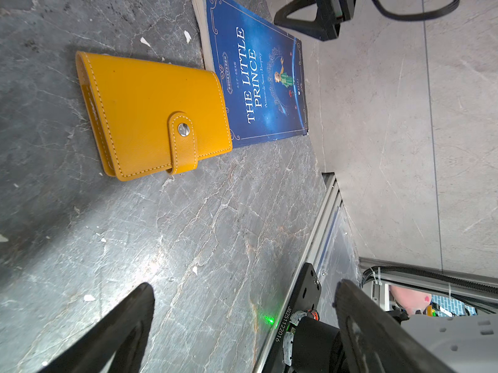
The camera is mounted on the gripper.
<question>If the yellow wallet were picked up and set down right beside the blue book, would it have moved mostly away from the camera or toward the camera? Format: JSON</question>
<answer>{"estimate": "away from the camera"}</answer>
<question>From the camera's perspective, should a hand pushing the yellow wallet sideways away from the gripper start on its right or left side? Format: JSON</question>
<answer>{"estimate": "right"}</answer>
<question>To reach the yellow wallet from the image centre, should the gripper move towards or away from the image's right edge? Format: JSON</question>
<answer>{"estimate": "away from"}</answer>
